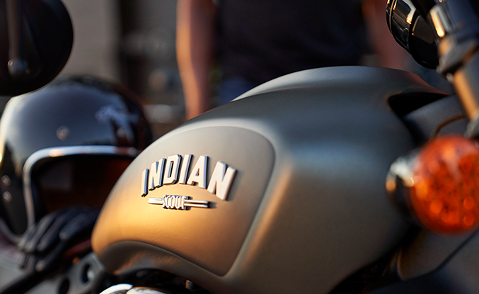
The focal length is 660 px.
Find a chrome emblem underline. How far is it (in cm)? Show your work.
Pixel: (178, 202)
Opposite edges: (148, 200), (208, 204)
Size in the image = √((208 - 148)² + (204 - 200)²) = 60 px
Physical size ≈ 7.8 cm
Depth = focal length · physical size / size in the image = 660 · 7.8 / 60 = 85.8 cm
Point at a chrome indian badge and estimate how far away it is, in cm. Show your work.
Pixel: (195, 177)
Opposite edges: (143, 173), (233, 177)
Size in the image = √((233 - 143)² + (177 - 173)²) = 90 px
Physical size ≈ 11.8 cm
Depth = focal length · physical size / size in the image = 660 · 11.8 / 90 = 86.5 cm
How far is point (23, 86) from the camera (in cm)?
105.1
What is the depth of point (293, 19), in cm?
173.8
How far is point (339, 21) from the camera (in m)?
1.758
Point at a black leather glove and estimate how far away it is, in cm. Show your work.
Pixel: (55, 236)
Opposite edges: (20, 263), (97, 208)
Size in the image = √((97 - 20)² + (263 - 208)²) = 95 px
Physical size ≈ 19.5 cm
Depth = focal length · physical size / size in the image = 660 · 19.5 / 95 = 135.5 cm
